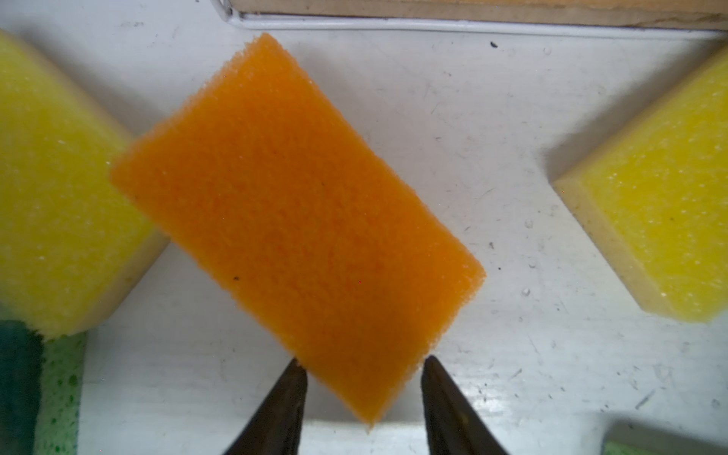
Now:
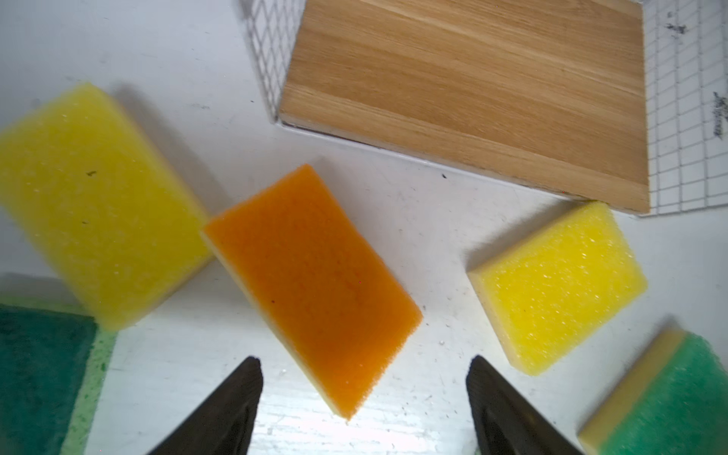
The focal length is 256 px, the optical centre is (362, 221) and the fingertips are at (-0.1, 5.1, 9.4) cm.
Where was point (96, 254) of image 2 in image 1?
[11, 237]
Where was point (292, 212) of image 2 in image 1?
[248, 129]
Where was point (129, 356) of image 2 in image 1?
[103, 364]
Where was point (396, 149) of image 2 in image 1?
[412, 10]
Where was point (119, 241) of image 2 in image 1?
[37, 215]
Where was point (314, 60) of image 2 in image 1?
out of view
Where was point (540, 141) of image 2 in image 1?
out of view
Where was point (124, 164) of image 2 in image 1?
[24, 108]
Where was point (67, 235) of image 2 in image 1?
out of view
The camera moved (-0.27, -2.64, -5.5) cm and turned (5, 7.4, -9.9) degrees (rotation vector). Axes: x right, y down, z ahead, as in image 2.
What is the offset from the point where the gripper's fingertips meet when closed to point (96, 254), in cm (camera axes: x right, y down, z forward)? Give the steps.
Same point in image 1: (11, 237)
Lens distortion: small
With the camera's turn undone = (11, 237) rotated by (-5, -7.4, 9.9) degrees = (-104, 188)
Disparity in x = -104 - 96 = -200 px
Pixels from centre = -104 - 362 = -466 px
Depth = (focal length * move right - pixels from centre * move ahead) / disparity = (256 * (-0.27) - (-466) * (-5.5)) / (-200) = (-69.12 - 2563) / (-200) = -2632.12 / (-200) = 13.2 cm
Right of the camera = (x - centre x) * depth / focal length = (96 - 362) * 13.2 / 256 = -13.7 cm
Down from the camera = (y - centre y) * depth / focal length = (254 - 221) * 13.2 / 256 = 1.7 cm
Offset = (right, down, depth) - fingertips = (-13.7, 1.7, 13.2) - (-0.1, 5.1, 9.4) = (-13.6, -3.4, 3.8) cm
Is that point where the fingertips would close? no
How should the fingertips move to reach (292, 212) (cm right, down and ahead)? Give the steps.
Same point in image 1: (248, 129)
Lens distortion: small
With the camera's turn undone = (248, 129) rotated by (-5, -7.4, 9.9) degrees = (227, 127)
Disparity in y = 127 - 212 = -85 px
Pixels from centre = 127 - 221 = -94 px
Depth = (focal length * move down - pixels from centre * move ahead) / disparity = (256 * (-2.64) - (-94) * (-5.5)) / (-85) = (-675.84 - 517) / (-85) = -1192.84 / (-85) = 14.0 cm
Right of the camera = (x - centre x) * depth / focal length = (292 - 362) * 14.0 / 256 = -3.8 cm
Down from the camera = (y - centre y) * depth / focal length = (212 - 221) * 14.0 / 256 = -0.5 cm
Offset = (right, down, depth) - fingertips = (-3.8, -0.5, 14.0) - (-0.1, 5.1, 9.4) = (-3.7, -5.6, 4.6) cm
Is that point where the fingertips would close? no
